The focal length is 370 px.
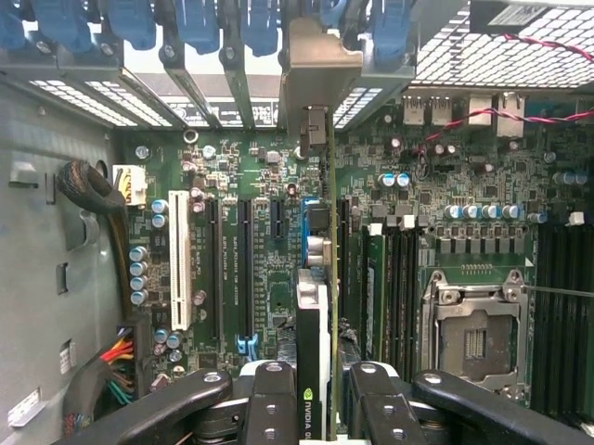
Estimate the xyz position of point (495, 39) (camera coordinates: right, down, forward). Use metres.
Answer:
(0.079, -0.074, 0.143)

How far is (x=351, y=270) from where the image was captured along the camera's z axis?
242 millimetres

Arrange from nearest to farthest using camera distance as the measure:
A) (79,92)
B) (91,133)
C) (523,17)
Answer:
1. (523,17)
2. (79,92)
3. (91,133)

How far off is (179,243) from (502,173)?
0.218 meters

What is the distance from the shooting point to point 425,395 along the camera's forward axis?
91mm

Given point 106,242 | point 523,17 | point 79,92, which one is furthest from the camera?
point 106,242

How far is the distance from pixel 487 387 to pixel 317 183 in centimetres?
18.4

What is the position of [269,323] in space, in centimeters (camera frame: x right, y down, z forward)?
(-1.8, 6.4, 24.2)

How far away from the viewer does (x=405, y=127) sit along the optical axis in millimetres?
237

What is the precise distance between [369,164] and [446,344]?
13.3 cm

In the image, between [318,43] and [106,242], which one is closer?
[318,43]

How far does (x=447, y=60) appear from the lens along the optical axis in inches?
6.58

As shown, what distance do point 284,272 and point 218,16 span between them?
0.521 ft

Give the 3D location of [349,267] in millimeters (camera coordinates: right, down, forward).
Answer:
(35, 27, 242)

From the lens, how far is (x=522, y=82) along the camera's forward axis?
0.200 m

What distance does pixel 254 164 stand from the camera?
0.235 m

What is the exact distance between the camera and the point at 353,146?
0.782 ft

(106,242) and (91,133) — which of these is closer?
(91,133)

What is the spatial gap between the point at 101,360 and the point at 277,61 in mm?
169

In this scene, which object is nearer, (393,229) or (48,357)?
(48,357)

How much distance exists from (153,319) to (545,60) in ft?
0.840

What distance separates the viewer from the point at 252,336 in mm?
239

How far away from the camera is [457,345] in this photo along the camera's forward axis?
0.249m
